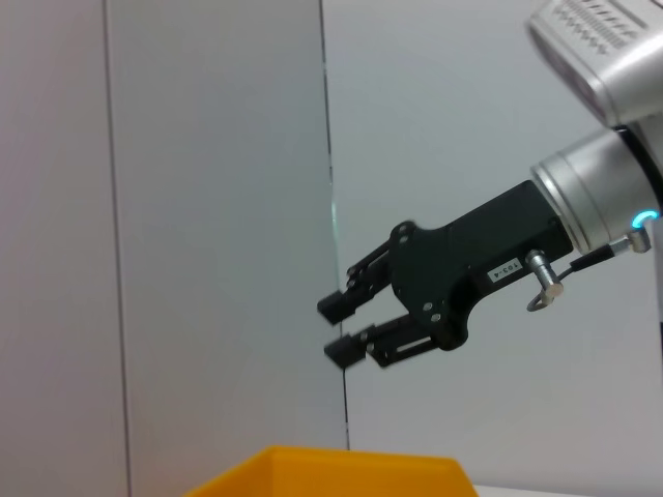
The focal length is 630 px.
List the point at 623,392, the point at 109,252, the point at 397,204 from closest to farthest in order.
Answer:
1. the point at 109,252
2. the point at 623,392
3. the point at 397,204

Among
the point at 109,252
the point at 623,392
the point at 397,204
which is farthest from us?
the point at 397,204

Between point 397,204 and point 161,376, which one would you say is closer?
point 161,376

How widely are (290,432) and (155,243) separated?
12.21 inches

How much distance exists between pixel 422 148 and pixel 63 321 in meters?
0.526

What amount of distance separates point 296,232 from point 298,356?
0.158 m

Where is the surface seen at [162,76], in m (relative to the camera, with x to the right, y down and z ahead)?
(-0.156, -0.169, 0.611)

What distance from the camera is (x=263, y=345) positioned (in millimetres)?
728

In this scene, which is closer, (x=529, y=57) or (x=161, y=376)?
(x=161, y=376)

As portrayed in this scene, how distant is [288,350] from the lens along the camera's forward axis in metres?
0.772

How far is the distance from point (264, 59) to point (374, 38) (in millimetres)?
185

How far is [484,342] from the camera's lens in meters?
0.819

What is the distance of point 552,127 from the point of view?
785 millimetres

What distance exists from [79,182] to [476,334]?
0.528 meters

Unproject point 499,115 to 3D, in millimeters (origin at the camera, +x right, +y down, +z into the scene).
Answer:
(224, -174, 810)

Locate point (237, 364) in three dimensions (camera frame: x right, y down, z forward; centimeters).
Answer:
(-9.3, 12.2, 68.1)

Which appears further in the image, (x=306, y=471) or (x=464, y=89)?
(x=464, y=89)

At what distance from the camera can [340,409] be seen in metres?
0.886

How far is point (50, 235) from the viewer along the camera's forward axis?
1.599ft

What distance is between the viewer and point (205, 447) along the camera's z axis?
0.627 metres

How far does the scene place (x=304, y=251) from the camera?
82.3cm

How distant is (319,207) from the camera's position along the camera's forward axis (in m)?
0.869

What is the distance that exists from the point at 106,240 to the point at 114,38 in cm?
18.0
